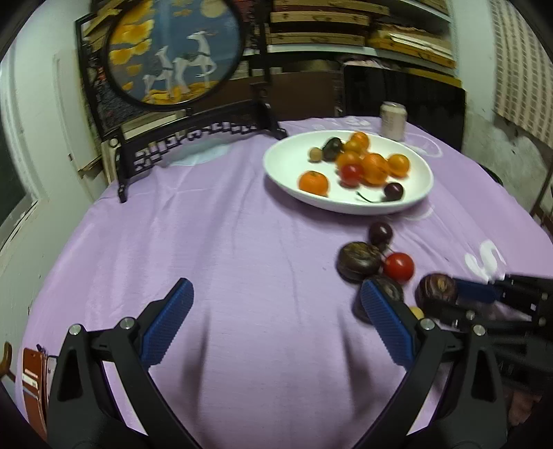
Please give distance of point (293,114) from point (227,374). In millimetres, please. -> 1170
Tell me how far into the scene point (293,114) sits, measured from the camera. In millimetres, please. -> 1062
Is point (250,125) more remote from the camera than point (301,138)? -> Yes
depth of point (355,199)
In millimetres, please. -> 256
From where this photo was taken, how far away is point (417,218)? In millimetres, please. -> 227
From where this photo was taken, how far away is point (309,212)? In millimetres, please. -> 253
